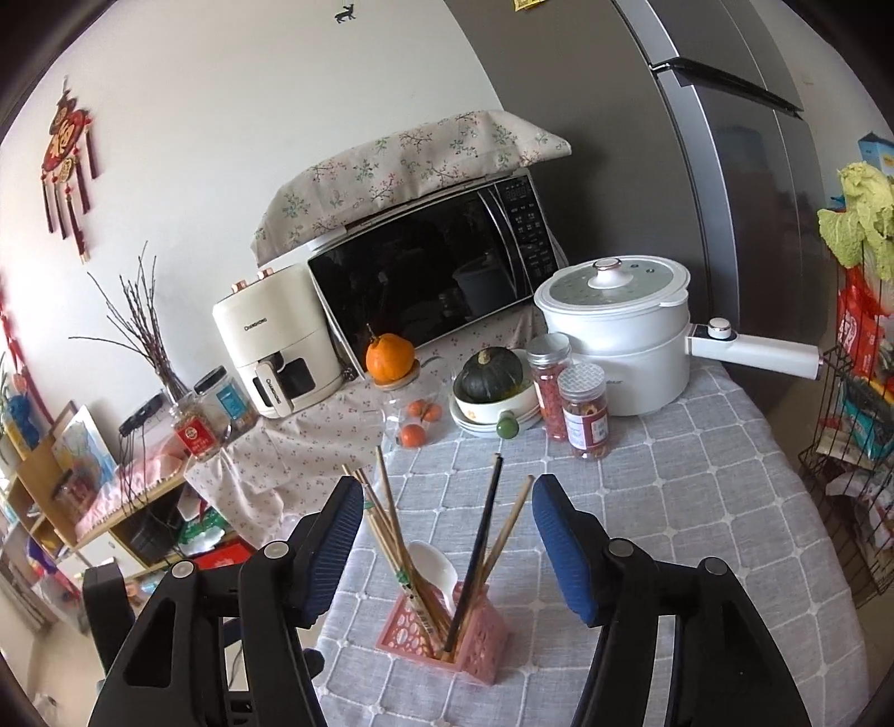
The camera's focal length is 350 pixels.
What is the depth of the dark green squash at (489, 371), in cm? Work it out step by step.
Real size ≈ 8.3 cm
Opposite edges: (484, 349), (496, 401)
Size in the image = sqrt((496 - 484)^2 + (401 - 349)^2) = 53 px
Depth = focal length * real size / size in the image = 350 * 8.3 / 53 = 54.8 cm
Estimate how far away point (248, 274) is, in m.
0.776
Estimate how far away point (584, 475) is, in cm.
41.2
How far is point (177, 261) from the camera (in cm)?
69.2
